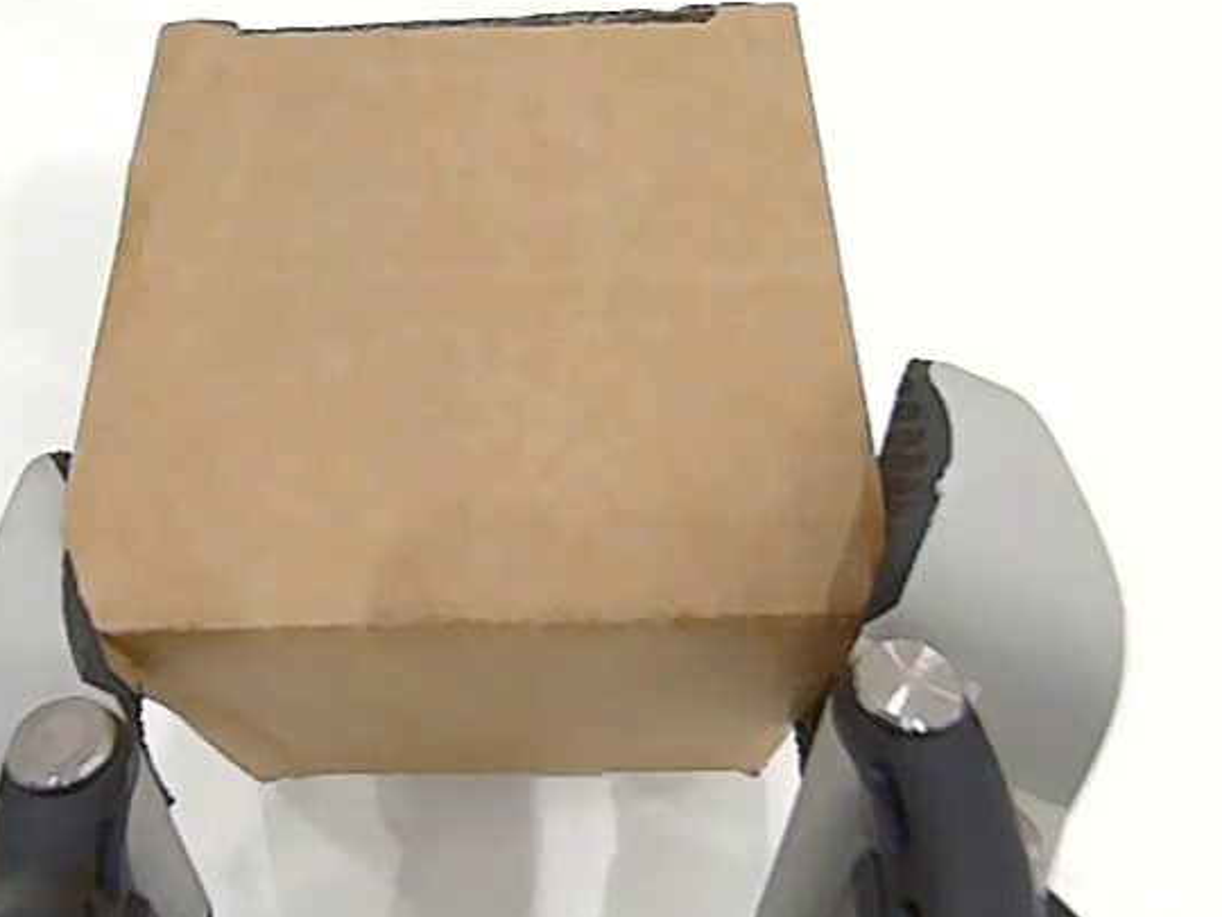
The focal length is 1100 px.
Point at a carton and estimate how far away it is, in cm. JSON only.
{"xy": [467, 361], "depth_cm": 11.1}
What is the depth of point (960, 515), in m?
0.091
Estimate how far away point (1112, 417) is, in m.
0.217
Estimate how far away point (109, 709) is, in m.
0.091
